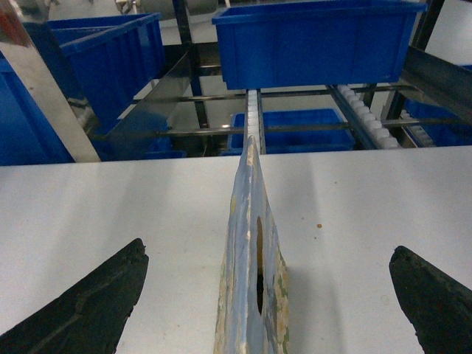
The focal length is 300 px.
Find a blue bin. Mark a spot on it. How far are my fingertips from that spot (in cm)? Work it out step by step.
Where the fingertips would meet: pixel (268, 249), depth ≈ 10.1 cm
Blue bin: pixel (341, 51), depth ≈ 67.8 cm
Ahead = object depth − fingertip depth = 67.8 − 10.1 = 57.7 cm
Right of the fingertips ≈ 22.0 cm
Down from the fingertips ≈ -32.6 cm
Straight-line distance = √(ahead² + right² + down²) = √(57.7² + 22.0² + (-32.6)²) = 69.8 cm
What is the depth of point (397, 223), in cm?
28.9
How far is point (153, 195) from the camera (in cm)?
34.2
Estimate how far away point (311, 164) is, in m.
0.354
